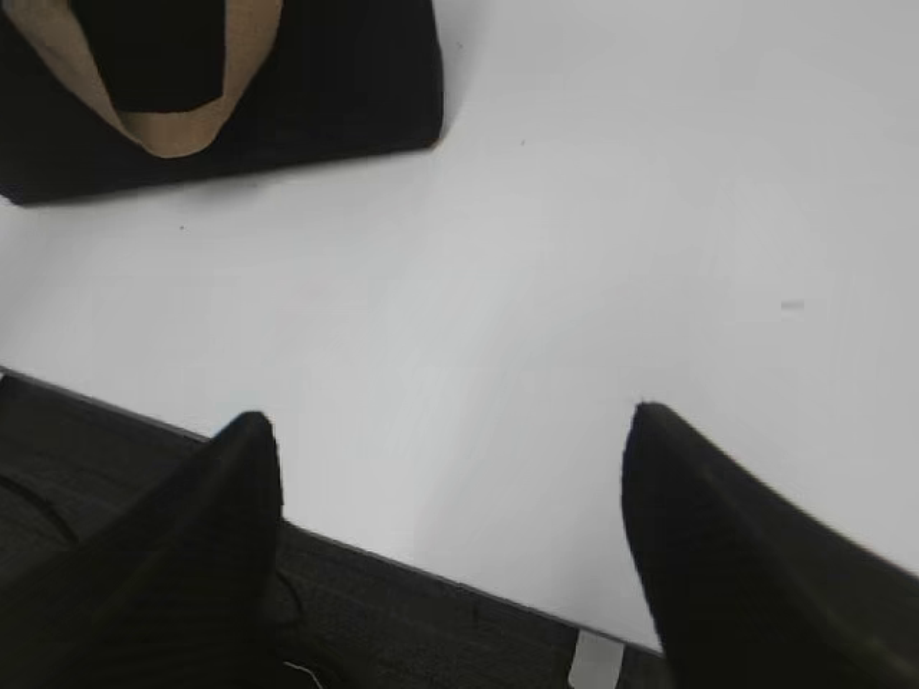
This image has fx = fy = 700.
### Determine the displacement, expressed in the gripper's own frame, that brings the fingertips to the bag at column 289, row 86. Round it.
The gripper should go 7 centimeters to the left, 3 centimeters up and 25 centimeters forward.

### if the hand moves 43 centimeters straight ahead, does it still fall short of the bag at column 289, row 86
no

